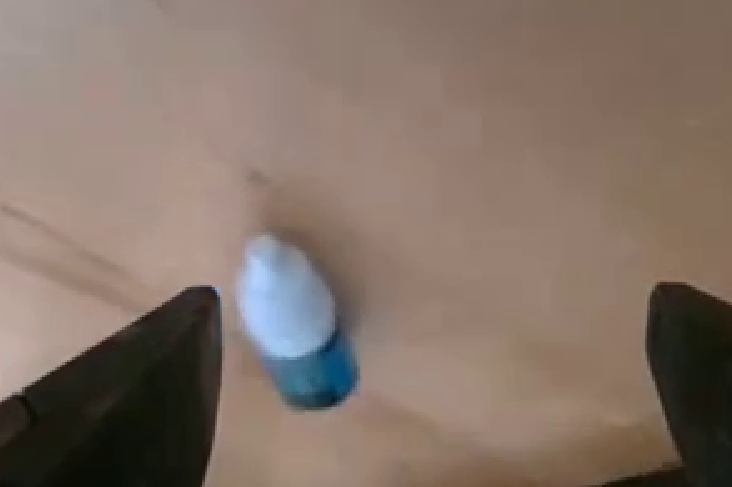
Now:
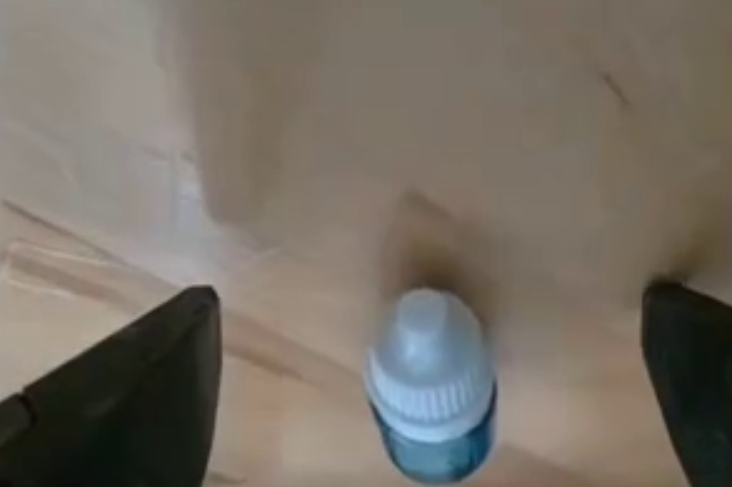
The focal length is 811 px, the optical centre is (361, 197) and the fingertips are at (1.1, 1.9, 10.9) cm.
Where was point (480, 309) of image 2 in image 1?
[332, 269]
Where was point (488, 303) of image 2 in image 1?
[342, 265]
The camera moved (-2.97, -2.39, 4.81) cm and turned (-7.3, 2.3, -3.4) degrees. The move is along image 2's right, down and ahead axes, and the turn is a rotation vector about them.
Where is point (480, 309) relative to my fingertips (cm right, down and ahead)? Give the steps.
Match in image 1: (332, 269)
Lens distortion: small
With the camera's turn undone = (332, 269) rotated by (7.3, -2.3, 3.4) degrees = (298, 163)
Shift in x = 298 - 480 = -182 px
Pixels from centre = 298 - 361 = -63 px
Depth = (focal length * move right - pixels from centre * move ahead) / shift = (811 * (-2.97) - (-63) * 4.81) / (-182) = (-2408.67 - (-303.03)) / (-182) = -2105.64 / (-182) = 11.6 cm
Right of the camera = (x - centre x) * depth / focal length = (480 - 361) * 11.6 / 811 = 1.7 cm
Down from the camera = (y - centre y) * depth / focal length = (309 - 197) * 11.6 / 811 = 1.6 cm
From the fingertips = (right, down, depth) - fingertips = (1.7, 1.6, 11.6) - (1.1, 1.9, 10.9) = (0.6, -0.3, 0.7) cm
If I closed now, would that point be between the fingertips? maybe
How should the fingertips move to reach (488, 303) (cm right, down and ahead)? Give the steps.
Match in image 1: (342, 265)
Lens distortion: small
With the camera's turn undone = (342, 265) rotated by (7.3, -2.3, 3.4) degrees = (309, 159)
Shift in x = 309 - 488 = -179 px
Pixels from centre = 309 - 361 = -52 px
Depth = (focal length * move right - pixels from centre * move ahead) / shift = (811 * (-2.97) - (-52) * 4.81) / (-179) = (-2408.67 - (-250.12)) / (-179) = -2158.55 / (-179) = 12.1 cm
Right of the camera = (x - centre x) * depth / focal length = (488 - 361) * 12.1 / 811 = 1.9 cm
Down from the camera = (y - centre y) * depth / focal length = (303 - 197) * 12.1 / 811 = 1.6 cm
From the fingertips = (right, down, depth) - fingertips = (1.9, 1.6, 12.1) - (1.1, 1.9, 10.9) = (0.8, -0.3, 1.2) cm
If I closed now, would that point be between the fingertips? maybe
